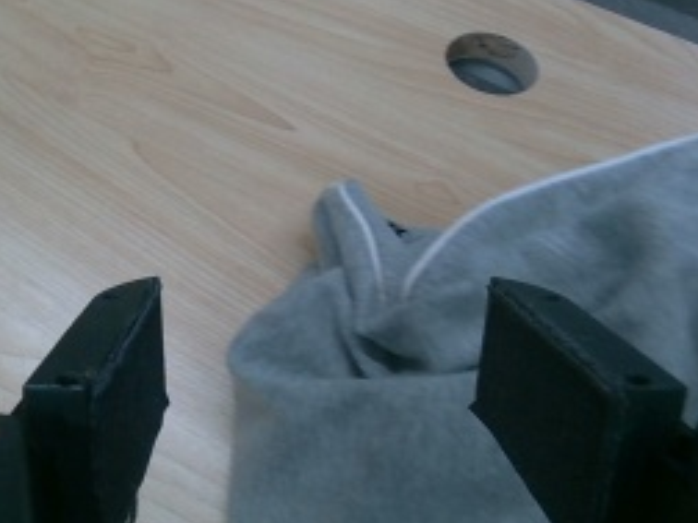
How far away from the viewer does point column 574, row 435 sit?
7.8 cm.
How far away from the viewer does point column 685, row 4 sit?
146.8 cm.
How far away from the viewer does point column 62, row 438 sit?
6.4 cm.
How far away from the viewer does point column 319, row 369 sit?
18.3 cm.
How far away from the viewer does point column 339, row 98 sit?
30.5 cm.
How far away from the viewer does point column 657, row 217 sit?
16.7 cm.
